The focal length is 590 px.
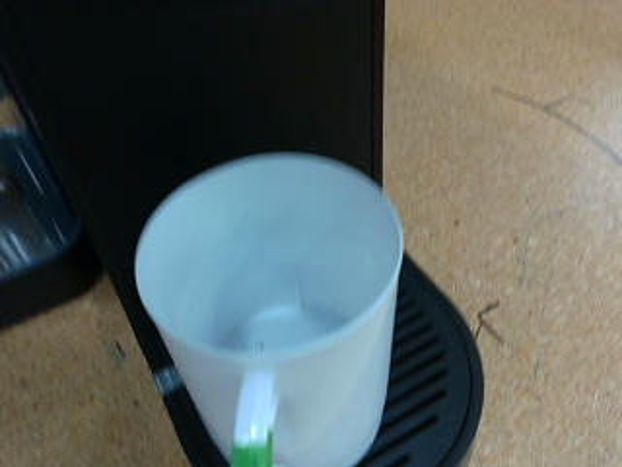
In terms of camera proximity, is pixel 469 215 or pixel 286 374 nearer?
pixel 286 374

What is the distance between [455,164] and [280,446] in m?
0.230

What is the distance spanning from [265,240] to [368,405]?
6.6cm

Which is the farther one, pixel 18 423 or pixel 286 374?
pixel 18 423

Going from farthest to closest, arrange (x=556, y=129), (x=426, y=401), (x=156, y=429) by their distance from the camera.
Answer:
1. (x=556, y=129)
2. (x=156, y=429)
3. (x=426, y=401)

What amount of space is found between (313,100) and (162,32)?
0.061m

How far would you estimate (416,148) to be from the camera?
367 millimetres

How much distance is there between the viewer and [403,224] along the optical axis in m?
0.322

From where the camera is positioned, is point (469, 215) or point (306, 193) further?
point (469, 215)

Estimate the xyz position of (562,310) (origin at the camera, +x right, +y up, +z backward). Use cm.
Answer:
(11.2, -3.6, -27.7)

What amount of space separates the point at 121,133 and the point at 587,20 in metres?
0.406

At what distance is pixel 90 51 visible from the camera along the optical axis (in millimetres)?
169

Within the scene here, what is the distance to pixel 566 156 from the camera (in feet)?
1.156

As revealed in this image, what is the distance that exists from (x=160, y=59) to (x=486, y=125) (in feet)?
0.823

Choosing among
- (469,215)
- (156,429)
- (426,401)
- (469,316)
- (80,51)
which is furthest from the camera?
(469,215)

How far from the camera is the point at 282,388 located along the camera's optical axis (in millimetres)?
148

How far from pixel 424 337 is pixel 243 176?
0.327 ft

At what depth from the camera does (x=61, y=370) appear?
270mm

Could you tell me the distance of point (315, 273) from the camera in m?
0.219

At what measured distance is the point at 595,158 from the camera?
35.0 cm

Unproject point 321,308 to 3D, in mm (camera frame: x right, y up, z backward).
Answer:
(0, -29, -229)

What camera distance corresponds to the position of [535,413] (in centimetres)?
24.3

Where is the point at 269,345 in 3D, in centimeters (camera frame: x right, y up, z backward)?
(-1.9, -4.2, -22.3)
